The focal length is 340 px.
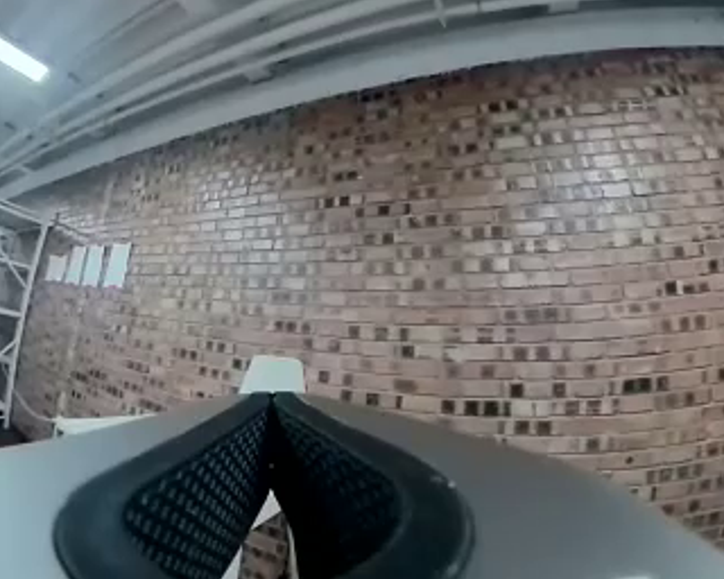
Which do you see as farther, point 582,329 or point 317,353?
point 317,353

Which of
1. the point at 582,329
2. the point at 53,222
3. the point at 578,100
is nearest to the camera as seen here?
the point at 582,329

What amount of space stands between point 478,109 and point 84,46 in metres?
2.630

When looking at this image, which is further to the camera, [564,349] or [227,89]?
[227,89]

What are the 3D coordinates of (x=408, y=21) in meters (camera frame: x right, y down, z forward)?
(0.270, -1.161, 1.260)

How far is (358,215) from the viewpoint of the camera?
4.691 feet

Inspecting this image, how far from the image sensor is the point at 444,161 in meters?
1.368

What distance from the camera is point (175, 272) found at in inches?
65.02

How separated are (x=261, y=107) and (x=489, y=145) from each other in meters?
1.234

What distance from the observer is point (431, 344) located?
126.8 cm

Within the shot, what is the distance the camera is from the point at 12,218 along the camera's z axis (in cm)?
191.7

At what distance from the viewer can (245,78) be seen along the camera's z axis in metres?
1.804

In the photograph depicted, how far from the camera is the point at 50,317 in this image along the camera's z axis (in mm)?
1930

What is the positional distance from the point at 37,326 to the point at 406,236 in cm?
284.9

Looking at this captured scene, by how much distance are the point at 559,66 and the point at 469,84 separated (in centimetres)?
42.4

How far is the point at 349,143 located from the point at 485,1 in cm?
89.2

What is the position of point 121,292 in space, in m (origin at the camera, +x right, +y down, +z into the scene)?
(-1.444, 0.070, 1.748)

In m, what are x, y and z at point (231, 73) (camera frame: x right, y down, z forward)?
(-0.656, -1.157, 1.494)

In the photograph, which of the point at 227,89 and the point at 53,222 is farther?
the point at 53,222

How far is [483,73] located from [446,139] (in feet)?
1.278

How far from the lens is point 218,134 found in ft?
5.780

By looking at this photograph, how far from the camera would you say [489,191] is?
4.269ft

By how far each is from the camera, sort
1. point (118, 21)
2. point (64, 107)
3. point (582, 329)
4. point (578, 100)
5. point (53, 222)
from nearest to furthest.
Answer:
point (582, 329), point (578, 100), point (118, 21), point (64, 107), point (53, 222)
